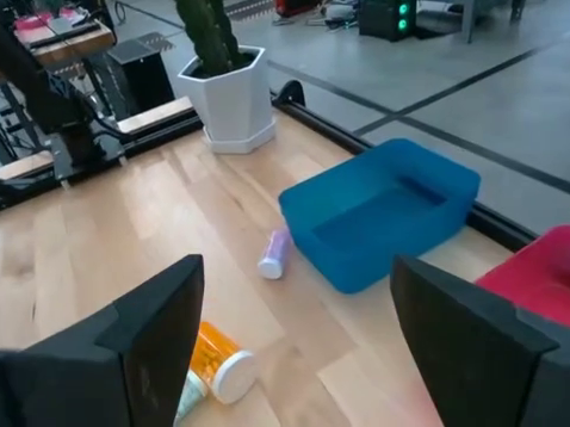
Q: Would the small purple vial remain out ahead of the end effector after it moves 100 millimeters forward?
A) No B) Yes
A: B
